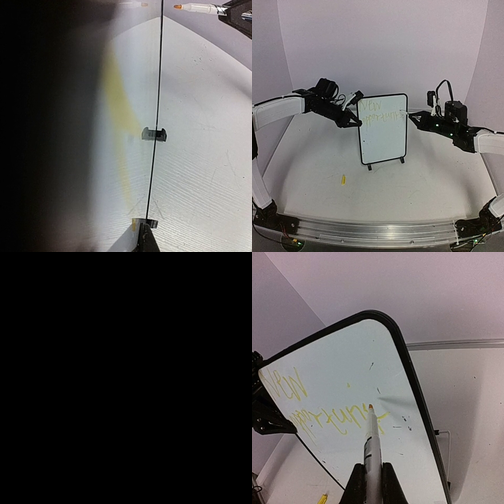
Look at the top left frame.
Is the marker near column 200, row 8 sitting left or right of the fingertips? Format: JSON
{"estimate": "right"}
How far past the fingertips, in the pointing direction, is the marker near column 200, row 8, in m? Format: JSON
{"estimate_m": 0.109}
